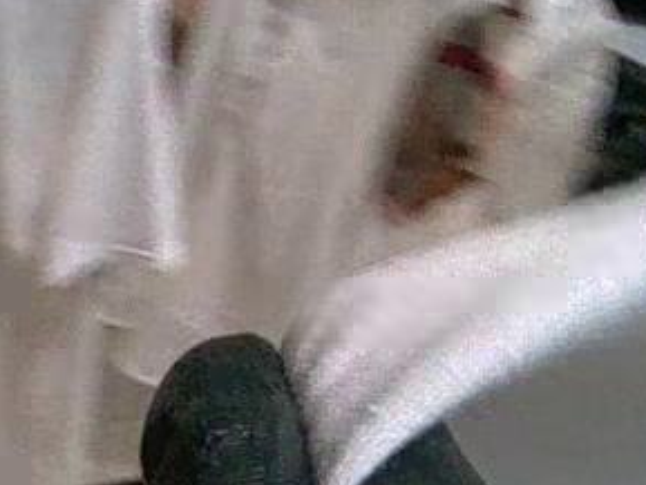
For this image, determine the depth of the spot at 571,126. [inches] Depth: 36.3 in.
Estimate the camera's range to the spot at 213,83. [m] Maybe 0.856 m.
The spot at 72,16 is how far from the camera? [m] I'd say 0.595 m.
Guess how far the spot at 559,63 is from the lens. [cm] The depth is 89.1 cm.
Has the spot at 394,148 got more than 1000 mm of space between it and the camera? No.
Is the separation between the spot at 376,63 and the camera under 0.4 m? No.
